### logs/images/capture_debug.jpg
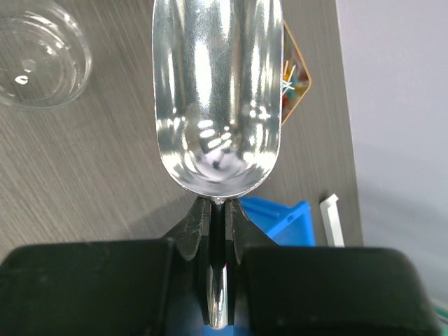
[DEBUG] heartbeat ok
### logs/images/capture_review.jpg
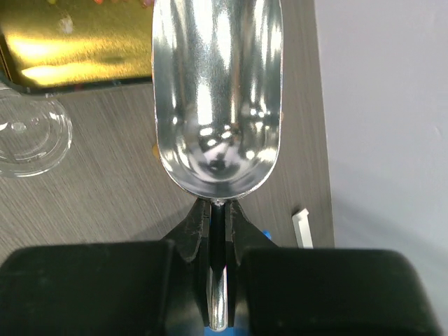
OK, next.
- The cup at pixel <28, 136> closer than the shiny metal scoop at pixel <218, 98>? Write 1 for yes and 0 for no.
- 0
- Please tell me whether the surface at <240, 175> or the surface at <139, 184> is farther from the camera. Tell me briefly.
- The surface at <139, 184>, I'd say.
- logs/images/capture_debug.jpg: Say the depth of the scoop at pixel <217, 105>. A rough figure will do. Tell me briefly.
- Looks like 12 centimetres.
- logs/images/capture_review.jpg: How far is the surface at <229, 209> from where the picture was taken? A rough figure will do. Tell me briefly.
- 11 centimetres or so.
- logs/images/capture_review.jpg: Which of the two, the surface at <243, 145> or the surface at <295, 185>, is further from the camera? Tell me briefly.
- That would be the surface at <295, 185>.
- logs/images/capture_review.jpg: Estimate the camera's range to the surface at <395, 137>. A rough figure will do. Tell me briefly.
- Its depth is about 50 centimetres.
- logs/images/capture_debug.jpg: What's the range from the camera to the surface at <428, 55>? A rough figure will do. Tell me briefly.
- That's 44 centimetres.
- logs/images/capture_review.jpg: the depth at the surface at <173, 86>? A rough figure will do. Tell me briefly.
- Around 12 centimetres.
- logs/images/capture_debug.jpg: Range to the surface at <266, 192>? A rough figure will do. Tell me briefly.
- Its depth is about 46 centimetres.
